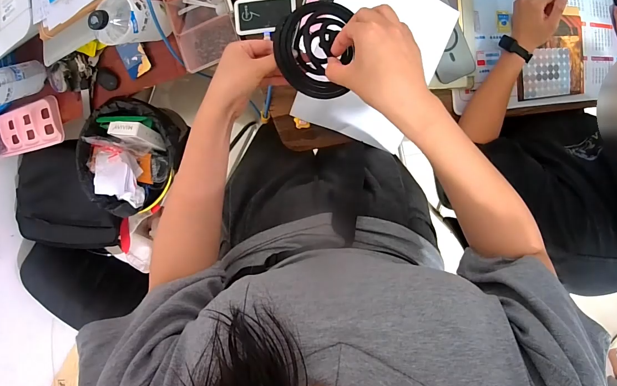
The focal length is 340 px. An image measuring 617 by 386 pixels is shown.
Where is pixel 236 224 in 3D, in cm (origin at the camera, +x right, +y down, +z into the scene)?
(-9.9, 4.3, 46.1)

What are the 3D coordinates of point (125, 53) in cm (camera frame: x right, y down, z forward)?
(-38.1, -28.8, 58.7)

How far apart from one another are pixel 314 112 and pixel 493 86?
33.0 cm

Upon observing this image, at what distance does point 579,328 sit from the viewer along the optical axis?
206mm

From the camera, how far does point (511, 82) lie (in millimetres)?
507

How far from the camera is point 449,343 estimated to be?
7.54 inches

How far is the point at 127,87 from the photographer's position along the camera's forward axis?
2.073ft

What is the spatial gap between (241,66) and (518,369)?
0.383 m

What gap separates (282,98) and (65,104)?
53.8 centimetres

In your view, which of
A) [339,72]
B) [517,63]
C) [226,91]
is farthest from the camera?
[517,63]

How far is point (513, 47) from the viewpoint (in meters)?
0.474

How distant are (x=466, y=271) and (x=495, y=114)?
0.344 meters

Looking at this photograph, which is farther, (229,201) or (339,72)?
(229,201)

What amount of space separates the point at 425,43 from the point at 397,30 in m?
0.291

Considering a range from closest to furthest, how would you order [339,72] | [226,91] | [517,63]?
[339,72] < [226,91] < [517,63]

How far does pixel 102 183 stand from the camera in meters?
0.675

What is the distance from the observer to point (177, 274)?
348 mm

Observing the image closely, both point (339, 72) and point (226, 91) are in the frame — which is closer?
point (339, 72)

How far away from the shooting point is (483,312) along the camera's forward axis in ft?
0.697

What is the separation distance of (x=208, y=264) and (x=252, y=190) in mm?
168

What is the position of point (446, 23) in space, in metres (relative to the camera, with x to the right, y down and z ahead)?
(0.236, -0.295, 0.500)

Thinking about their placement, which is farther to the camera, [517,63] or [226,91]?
[517,63]

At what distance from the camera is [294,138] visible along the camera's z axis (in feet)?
2.034
